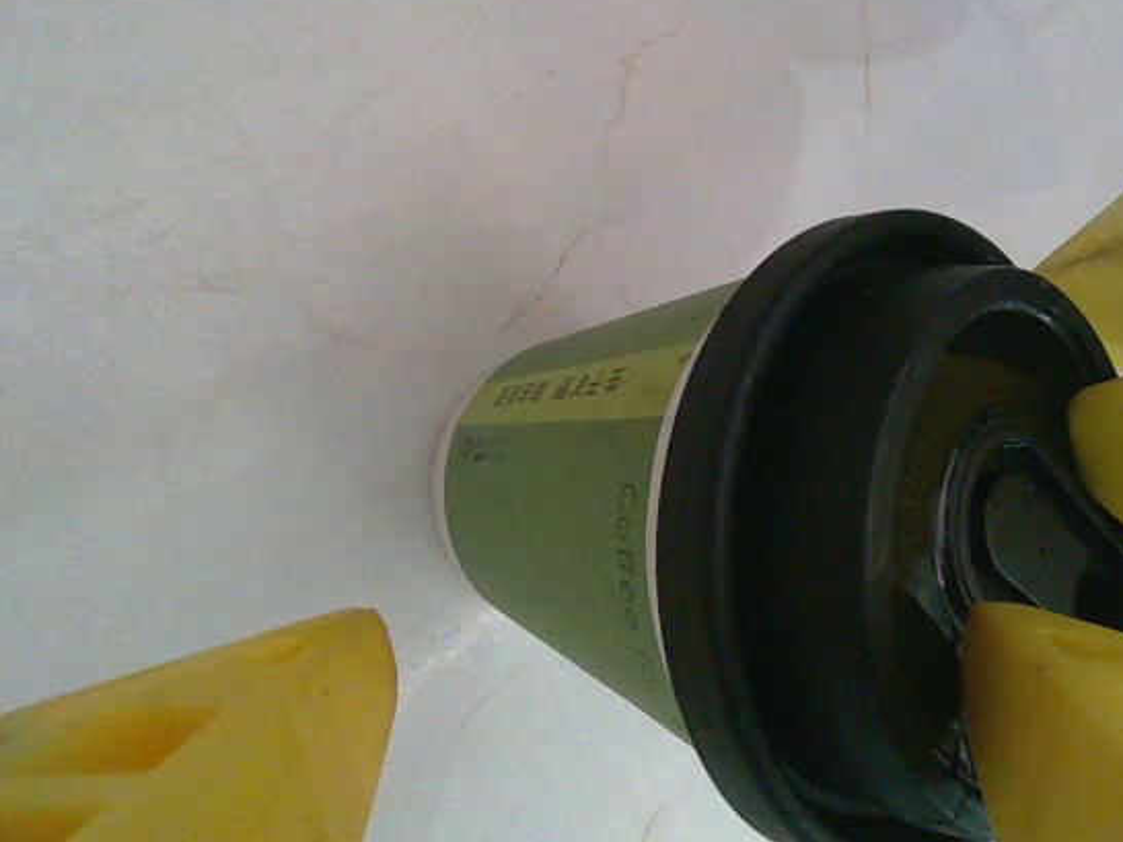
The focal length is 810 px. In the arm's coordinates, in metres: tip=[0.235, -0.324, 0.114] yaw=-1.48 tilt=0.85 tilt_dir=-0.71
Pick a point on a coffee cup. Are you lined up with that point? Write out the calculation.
Coffee cup: pixel (556, 474)
Going straight down, the gripper lands at: (672, 650)
Offset right in the image: about 0.003 m
Offset up in the image: about 0.019 m
Image right, in the arm's axes = (cos(yaw), sin(yaw)) = (cos(-1.48), sin(-1.48)) = (0.091, -0.996)
Image up, in the arm's axes = (-sin(yaw), cos(yaw)) = (0.996, 0.091)
Move = offset right * image right + offset up * image up = 0.003 * (0.091, -0.996) + 0.019 * (0.996, 0.091) = (0.019, -0.001) m
Target = tip + move = (0.235, -0.324) + (0.019, -0.001) = (0.254, -0.325) m
Length of the move = sqrt(0.019^2 + (-0.001)^2) = 0.019 m
Lined up (within 0.02 m)? 0.019 < 0.02, so yes
